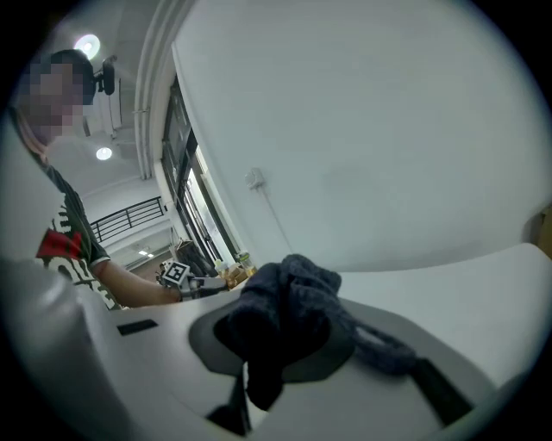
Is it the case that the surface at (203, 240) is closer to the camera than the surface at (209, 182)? no
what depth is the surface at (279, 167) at 0.54 m
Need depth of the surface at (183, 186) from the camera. 2.41 m
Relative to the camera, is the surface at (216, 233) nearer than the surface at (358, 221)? no
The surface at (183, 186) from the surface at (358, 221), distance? 3.15 m
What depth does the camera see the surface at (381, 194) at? 0.33 m
